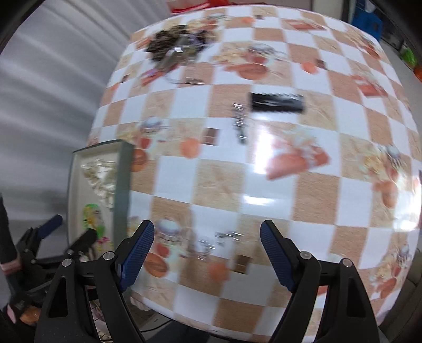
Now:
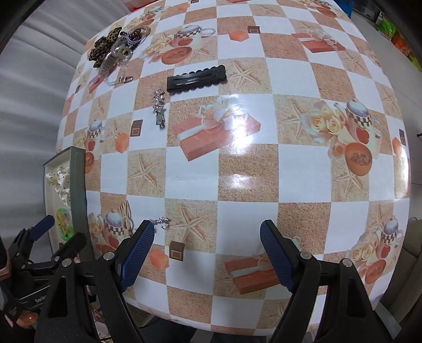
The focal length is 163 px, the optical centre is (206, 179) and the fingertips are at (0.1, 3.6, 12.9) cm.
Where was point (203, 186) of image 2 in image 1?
[279, 206]
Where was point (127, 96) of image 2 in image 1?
[197, 100]
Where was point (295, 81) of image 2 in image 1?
[354, 123]
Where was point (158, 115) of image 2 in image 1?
[238, 129]
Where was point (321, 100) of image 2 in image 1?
[370, 143]
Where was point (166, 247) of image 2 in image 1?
[230, 260]
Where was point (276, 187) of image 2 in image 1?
[335, 212]
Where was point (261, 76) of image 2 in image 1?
[331, 114]
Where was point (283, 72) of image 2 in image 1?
[346, 113]
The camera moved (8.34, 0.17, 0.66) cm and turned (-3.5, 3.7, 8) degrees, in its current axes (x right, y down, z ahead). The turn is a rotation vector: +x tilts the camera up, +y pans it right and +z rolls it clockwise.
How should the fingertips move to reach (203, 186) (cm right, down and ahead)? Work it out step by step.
Same point in image 1: (279, 206)
Lens distortion: too large to triangulate
Estimated depth ≈ 18.2 cm
Right of the camera = (x - centre x) · depth / focal length = (203 - 206) · 18.2 / 163 = -0.3 cm
Down from the camera = (y - centre y) · depth / focal length = (186 - 179) · 18.2 / 163 = 0.8 cm
Offset = (right, down, depth) - fingertips = (-0.3, 0.8, 18.2) - (0.1, 3.6, 12.9) = (-0.4, -2.8, 5.3) cm
Would closing now pinch that exact spot? no
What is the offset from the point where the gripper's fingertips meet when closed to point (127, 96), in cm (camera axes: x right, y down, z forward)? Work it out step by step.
Same point in image 1: (197, 100)
Lens distortion: too large to triangulate
Estimated depth ≈ 22.0 cm
Right of the camera ≈ -13.1 cm
Down from the camera ≈ -13.7 cm
Offset = (right, down, depth) - fingertips = (-13.1, -13.7, 22.0) - (0.1, 3.6, 12.9) = (-13.2, -17.3, 9.1) cm
Would closing now pinch that exact spot? no
